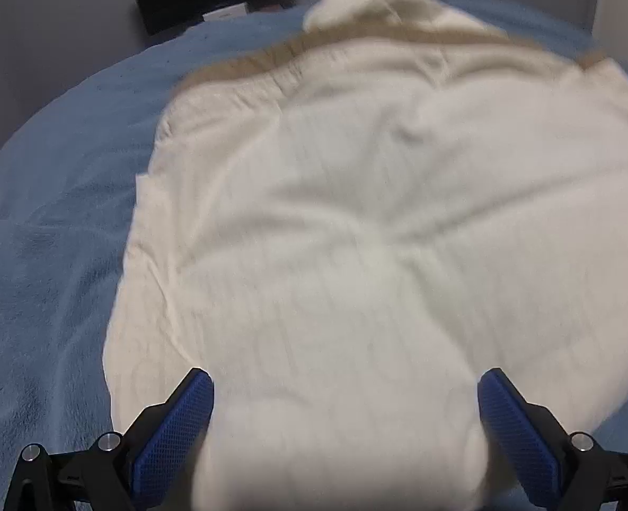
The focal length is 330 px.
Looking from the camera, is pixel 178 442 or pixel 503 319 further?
pixel 503 319

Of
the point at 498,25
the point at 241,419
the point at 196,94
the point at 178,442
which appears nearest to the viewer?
the point at 178,442

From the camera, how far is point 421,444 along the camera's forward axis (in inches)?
3.64

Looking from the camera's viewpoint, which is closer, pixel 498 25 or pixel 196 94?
pixel 196 94

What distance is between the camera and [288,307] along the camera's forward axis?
0.129 meters

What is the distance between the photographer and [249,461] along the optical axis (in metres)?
0.097

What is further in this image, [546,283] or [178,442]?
[546,283]

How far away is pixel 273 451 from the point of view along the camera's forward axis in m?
0.098

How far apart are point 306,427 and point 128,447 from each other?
0.198ft

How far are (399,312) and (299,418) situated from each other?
0.054 metres

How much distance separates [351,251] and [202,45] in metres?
0.633

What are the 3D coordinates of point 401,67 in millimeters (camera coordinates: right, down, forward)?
(52, -123, 180)

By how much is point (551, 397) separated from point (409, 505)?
0.066m

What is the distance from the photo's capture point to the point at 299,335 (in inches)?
4.80

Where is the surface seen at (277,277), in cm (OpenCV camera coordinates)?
(-1.5, 0.9, 13.7)

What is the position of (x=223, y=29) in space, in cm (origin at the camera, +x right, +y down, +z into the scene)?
(-21.8, -51.8, 59.8)

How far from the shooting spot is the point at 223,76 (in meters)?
0.222

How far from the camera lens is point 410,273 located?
0.422 feet

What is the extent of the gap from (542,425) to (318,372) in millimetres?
78

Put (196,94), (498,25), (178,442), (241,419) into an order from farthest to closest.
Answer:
(498,25), (196,94), (241,419), (178,442)

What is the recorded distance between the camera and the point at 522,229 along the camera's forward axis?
12.4 centimetres

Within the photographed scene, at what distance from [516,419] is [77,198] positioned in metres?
0.344

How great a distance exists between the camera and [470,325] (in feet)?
0.367
